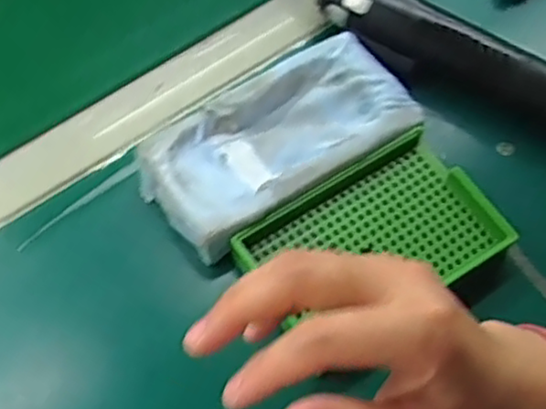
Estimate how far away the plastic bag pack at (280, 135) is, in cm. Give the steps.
Endpoints: (163, 214), (381, 65)
Actual span ≈ 16.1 cm
Span in the image = √((381 − 163)² + (214 − 65)²) = 264 px
Focal length ≈ 700 px
Distance from the camera = focal length × actual span ÷ span in the image = 700 × 16.1 ÷ 264 = 42.7 cm
